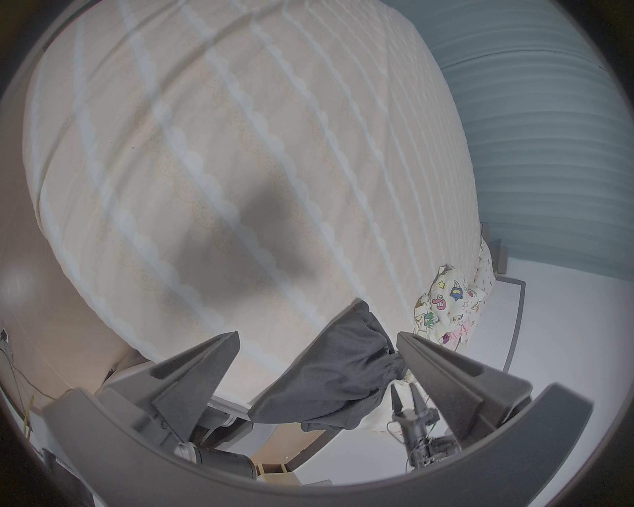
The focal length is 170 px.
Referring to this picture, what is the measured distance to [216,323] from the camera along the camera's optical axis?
0.145m

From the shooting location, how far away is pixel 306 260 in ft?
0.635

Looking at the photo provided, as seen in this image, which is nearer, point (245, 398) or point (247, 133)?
point (247, 133)

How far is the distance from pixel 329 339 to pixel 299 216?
0.161 meters

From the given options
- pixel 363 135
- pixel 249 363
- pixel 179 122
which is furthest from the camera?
pixel 363 135

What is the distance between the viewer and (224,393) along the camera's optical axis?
0.154 meters

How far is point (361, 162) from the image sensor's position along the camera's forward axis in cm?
22.1

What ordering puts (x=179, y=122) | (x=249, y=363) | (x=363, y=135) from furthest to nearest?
1. (x=363, y=135)
2. (x=249, y=363)
3. (x=179, y=122)

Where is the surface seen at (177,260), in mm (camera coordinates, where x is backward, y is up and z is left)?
(-121, -6, 117)

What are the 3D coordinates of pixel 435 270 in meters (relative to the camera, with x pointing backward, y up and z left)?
(-0.436, -0.049, -0.350)

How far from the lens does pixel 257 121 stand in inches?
5.48

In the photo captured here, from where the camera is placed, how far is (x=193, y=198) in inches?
4.80

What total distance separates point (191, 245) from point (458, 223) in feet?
2.633

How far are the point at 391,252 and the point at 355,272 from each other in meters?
0.094

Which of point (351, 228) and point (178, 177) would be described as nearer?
point (178, 177)

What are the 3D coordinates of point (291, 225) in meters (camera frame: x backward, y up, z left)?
(-0.177, 0.030, 0.026)

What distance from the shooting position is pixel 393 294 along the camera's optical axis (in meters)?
0.313

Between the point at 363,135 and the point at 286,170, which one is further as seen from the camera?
the point at 363,135

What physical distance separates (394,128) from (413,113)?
13.9cm

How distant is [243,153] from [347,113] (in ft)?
0.530

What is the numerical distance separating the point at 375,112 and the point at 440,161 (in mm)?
323

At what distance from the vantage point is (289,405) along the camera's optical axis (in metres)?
0.186

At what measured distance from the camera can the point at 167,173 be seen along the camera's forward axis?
0.106 meters
